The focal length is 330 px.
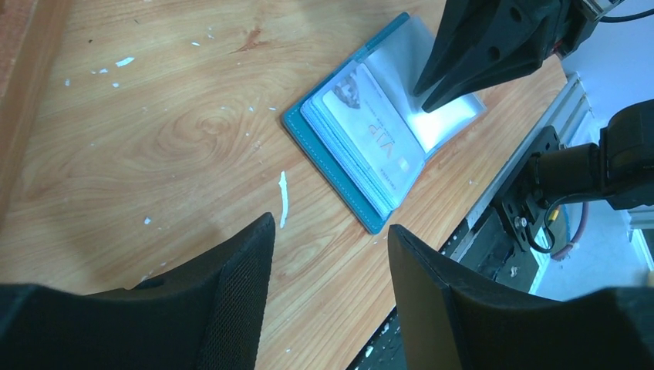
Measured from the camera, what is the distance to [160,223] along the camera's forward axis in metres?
0.159

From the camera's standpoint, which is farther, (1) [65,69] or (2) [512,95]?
(2) [512,95]

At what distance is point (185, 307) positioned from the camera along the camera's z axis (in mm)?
61

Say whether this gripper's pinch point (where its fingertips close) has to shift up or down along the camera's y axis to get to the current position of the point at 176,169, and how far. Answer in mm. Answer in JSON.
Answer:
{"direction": "up", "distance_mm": 28}

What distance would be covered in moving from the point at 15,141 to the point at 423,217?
24.6cm

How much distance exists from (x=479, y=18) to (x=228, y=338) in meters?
0.213

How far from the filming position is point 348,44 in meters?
0.253

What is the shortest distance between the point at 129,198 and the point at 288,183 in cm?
8.4

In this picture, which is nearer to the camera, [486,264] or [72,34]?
[72,34]

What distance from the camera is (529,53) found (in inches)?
7.96

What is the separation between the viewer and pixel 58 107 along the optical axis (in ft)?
0.468

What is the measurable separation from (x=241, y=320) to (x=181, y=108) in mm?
122

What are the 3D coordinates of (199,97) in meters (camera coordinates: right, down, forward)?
(-0.072, -0.049, 0.180)

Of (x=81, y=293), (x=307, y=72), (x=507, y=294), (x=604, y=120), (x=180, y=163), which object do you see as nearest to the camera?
(x=507, y=294)

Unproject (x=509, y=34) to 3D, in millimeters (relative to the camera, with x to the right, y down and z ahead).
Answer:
(89, -78, 166)

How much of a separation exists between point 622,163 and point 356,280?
0.268 m

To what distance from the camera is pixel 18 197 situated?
13.1 cm

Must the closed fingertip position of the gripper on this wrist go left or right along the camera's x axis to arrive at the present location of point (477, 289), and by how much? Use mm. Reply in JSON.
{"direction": "right", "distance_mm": 34}

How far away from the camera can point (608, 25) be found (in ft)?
1.704

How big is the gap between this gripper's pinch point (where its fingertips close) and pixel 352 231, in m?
0.079

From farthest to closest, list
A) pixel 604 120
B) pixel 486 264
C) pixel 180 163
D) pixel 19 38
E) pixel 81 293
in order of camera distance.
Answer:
pixel 604 120 > pixel 486 264 > pixel 180 163 > pixel 81 293 > pixel 19 38

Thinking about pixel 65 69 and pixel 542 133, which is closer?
pixel 65 69

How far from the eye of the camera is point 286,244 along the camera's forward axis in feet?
0.644

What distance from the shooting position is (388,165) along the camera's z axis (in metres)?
0.234

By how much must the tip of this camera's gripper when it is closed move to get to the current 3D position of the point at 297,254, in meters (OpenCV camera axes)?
(-0.021, 0.021, 0.050)

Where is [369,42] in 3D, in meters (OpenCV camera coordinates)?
(0.028, -0.109, 0.249)

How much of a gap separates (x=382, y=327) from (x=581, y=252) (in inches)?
14.94
